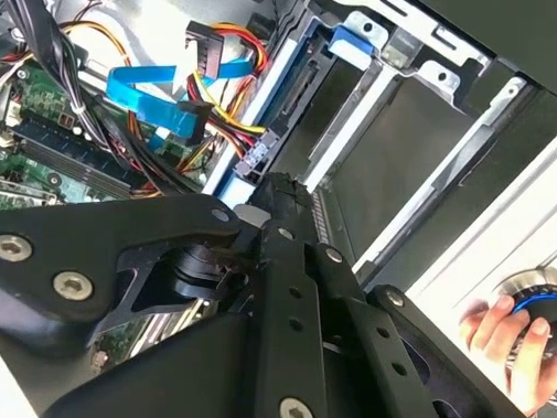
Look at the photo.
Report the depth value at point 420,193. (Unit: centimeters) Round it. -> 19 cm.
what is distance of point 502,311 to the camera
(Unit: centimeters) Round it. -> 41 cm.
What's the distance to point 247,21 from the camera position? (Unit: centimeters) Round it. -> 31 cm.
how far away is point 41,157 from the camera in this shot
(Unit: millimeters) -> 321 mm.
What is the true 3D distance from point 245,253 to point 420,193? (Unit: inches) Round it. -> 4 in.
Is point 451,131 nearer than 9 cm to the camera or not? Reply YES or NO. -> NO.
